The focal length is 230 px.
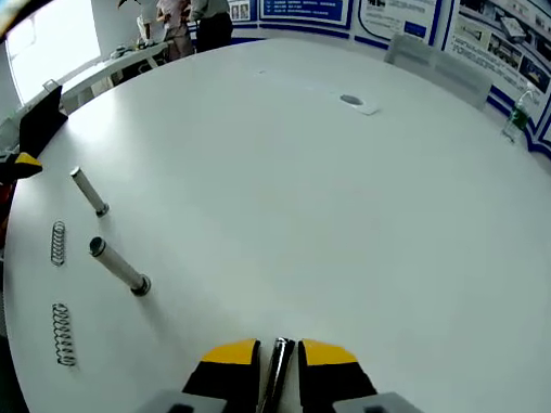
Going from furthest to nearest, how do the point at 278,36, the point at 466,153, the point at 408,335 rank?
the point at 278,36
the point at 466,153
the point at 408,335

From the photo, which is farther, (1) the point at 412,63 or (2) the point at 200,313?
(1) the point at 412,63

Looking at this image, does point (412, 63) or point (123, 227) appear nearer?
point (123, 227)

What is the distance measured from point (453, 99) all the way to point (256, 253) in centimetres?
78.0

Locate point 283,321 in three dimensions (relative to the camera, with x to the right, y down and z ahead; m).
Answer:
(0.005, 0.069, 0.126)

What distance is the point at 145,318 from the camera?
0.123 metres

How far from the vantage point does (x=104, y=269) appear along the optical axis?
0.476 feet

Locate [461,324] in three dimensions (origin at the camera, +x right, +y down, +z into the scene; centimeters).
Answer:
(14.2, 8.4, 11.3)

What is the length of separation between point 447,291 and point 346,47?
7.434ft

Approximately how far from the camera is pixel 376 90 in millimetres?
402

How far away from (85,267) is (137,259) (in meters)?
0.061

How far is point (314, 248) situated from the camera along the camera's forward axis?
0.525 feet

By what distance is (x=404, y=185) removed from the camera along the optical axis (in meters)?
0.207

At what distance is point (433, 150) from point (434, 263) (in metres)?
0.195

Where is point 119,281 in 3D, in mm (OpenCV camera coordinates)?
(-120, 53, 139)

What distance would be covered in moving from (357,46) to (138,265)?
89.13 inches

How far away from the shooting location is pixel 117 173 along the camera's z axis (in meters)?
0.223

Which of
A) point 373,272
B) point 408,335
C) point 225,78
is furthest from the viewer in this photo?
point 225,78

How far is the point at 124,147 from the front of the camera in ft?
0.857

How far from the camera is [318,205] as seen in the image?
18.7 cm

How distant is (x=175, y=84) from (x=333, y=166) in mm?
425

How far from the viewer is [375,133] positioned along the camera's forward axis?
272mm
